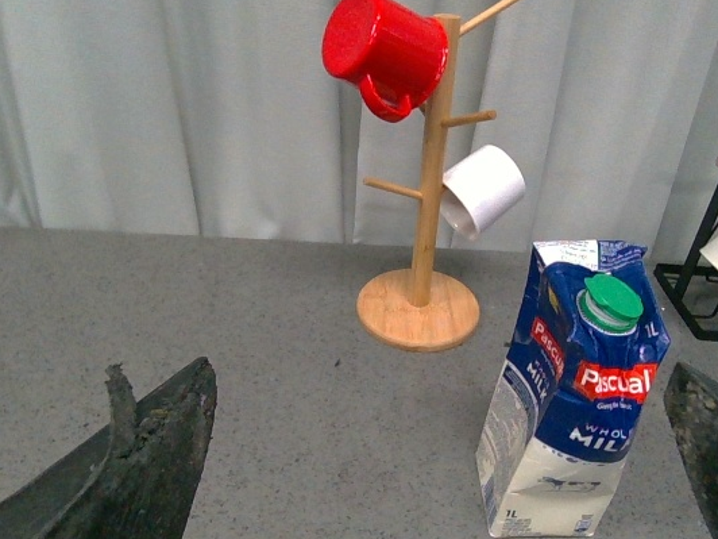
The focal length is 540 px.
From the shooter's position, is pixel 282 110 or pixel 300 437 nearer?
pixel 300 437

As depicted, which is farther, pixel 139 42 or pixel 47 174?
pixel 47 174

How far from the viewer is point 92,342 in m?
0.527

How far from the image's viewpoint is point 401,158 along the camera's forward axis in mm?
618

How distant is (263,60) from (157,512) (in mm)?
570

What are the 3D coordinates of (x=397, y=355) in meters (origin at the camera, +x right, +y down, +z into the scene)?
(0.038, 0.084, 0.522)

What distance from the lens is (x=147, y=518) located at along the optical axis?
0.076 m

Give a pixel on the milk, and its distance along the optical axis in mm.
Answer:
(575, 414), 279 mm

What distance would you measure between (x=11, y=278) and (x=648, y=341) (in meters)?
0.633

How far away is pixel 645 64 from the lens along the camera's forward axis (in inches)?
22.34

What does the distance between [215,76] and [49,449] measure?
1.325 feet

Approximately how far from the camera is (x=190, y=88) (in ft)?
2.024

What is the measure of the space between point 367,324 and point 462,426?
145 mm

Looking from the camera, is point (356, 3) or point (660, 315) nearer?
point (660, 315)

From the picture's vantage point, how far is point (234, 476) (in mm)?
405

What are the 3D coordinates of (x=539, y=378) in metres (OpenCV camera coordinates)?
(0.110, 0.067, 0.322)

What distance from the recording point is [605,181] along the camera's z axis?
2.092ft

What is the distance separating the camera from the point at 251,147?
2.109 feet
